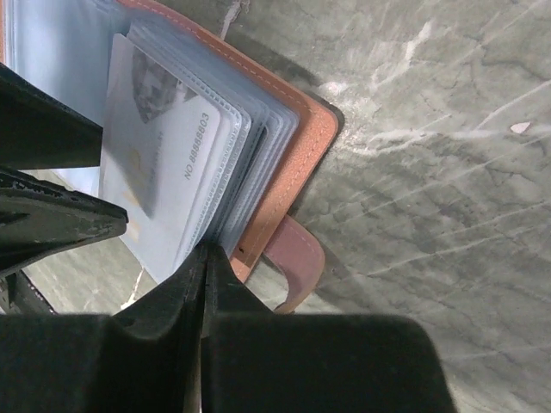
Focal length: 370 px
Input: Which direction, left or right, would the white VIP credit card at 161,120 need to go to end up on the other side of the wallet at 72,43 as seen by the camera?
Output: Left.
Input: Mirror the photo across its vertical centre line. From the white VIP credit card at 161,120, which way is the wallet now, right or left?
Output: Right.
